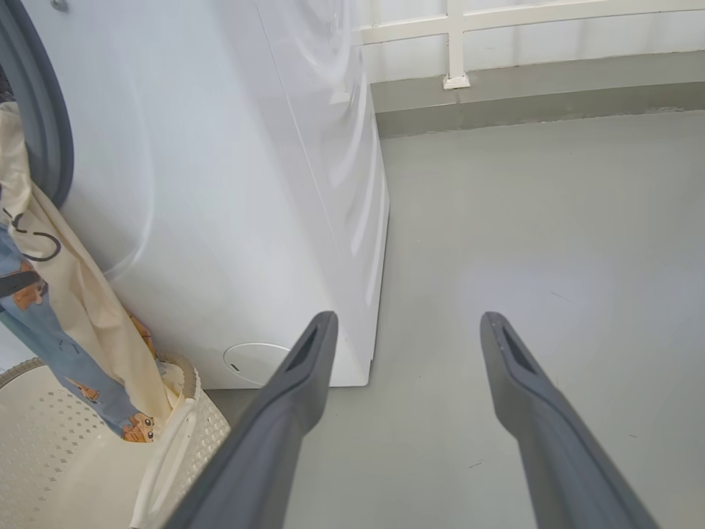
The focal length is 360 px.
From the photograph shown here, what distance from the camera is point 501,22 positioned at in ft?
2.581

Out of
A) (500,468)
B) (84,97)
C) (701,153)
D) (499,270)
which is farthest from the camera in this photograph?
(701,153)

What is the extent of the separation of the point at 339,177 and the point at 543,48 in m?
0.924

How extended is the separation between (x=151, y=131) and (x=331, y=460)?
14.18 inches

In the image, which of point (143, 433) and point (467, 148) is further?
point (467, 148)

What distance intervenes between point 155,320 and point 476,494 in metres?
0.360

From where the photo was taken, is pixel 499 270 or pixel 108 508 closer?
pixel 108 508

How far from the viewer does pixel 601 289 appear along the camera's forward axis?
1.572ft

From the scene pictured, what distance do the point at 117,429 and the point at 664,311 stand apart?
669mm

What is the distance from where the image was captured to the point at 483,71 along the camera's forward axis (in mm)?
982

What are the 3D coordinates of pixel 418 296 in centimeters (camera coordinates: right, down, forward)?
(10.0, 4.9, 54.5)

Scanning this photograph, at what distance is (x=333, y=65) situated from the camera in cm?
35.4

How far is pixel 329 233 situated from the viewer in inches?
12.52

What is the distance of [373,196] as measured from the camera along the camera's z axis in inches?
20.69

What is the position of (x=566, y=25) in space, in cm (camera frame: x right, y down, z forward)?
(55.5, -62.6, 87.7)

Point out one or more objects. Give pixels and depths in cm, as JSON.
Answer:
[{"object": "white rail", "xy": [456, 44], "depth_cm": 83.1}, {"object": "grey-blue gasket", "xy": [48, 110], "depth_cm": 24.5}]

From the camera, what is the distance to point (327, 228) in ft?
1.031

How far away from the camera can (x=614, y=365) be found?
40.0cm
